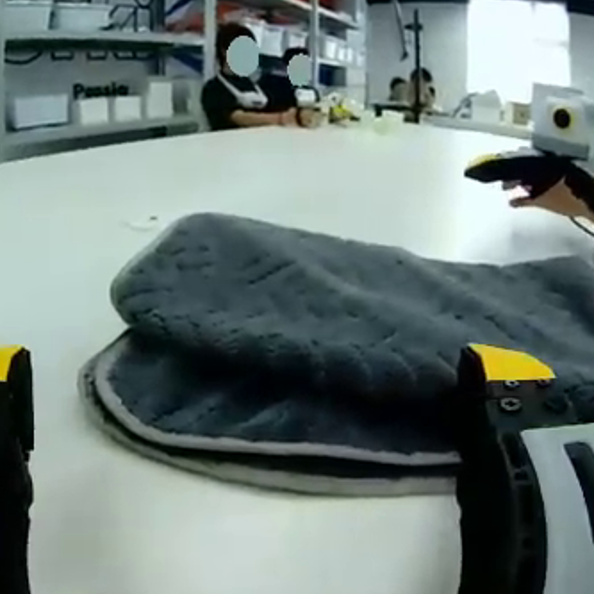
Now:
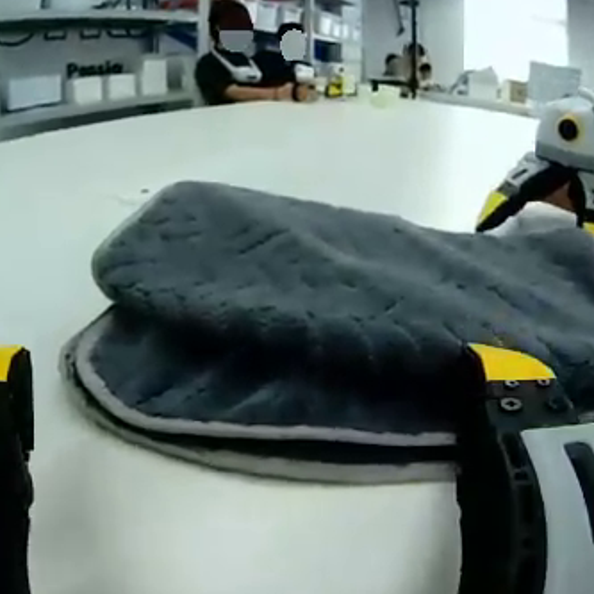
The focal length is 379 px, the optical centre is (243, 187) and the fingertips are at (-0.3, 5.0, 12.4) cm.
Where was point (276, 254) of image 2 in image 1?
[285, 284]
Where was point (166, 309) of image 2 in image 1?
[181, 335]
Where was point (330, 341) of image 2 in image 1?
[333, 367]
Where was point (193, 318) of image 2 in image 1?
[207, 344]
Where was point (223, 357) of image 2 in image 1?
[234, 380]
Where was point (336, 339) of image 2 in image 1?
[338, 366]
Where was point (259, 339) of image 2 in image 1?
[267, 364]
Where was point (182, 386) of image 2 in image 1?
[192, 406]
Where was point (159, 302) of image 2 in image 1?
[175, 328]
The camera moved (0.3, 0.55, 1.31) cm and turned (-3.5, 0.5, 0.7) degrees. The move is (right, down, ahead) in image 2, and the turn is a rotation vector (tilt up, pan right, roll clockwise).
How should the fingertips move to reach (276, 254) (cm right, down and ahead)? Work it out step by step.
In image 1: (285, 284)
Lens distortion: small
Without the rotation = (285, 284) rotated by (3.5, -0.5, -0.7) degrees = (282, 259)
Parallax in x = 282 − 276 = 6 px, too small to triangulate
Depth by eye ≈ 17.7 cm
Right of the camera = (x − centre x) × depth ÷ focal length = (276 − 243) × 17.7 ÷ 379 = 1.5 cm
Down from the camera = (y − centre y) × depth ÷ focal length = (254 − 187) × 17.7 ÷ 379 = 3.1 cm
From the fingertips = (right, down, depth) − fingertips = (1.5, 3.1, 17.7) − (-0.3, 5.0, 12.4) = (1.8, -1.9, 5.3) cm
Would the fingertips close on that exact spot? no
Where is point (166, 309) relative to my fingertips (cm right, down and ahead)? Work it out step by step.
In image 1: (181, 335)
Lens distortion: too large to triangulate
Depth by eye ≈ 15.7 cm
Right of the camera ≈ -3.3 cm
Down from the camera ≈ 5.3 cm
From the fingertips = (right, down, depth) − fingertips = (-3.3, 5.3, 15.7) − (-0.3, 5.0, 12.4) = (-3.0, 0.3, 3.3) cm
Would the fingertips close on that exact spot? no
